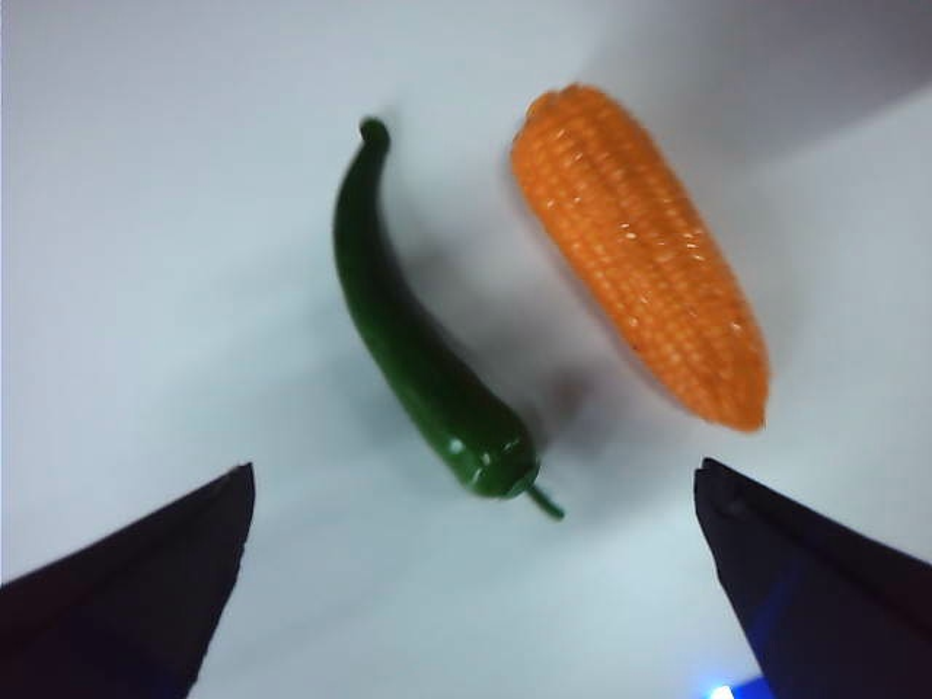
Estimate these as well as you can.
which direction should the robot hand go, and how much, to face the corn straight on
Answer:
Right by 5.4 cm and up by 2.3 cm
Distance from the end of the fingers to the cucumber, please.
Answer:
10.9 cm
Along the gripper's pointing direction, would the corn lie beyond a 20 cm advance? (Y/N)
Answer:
N
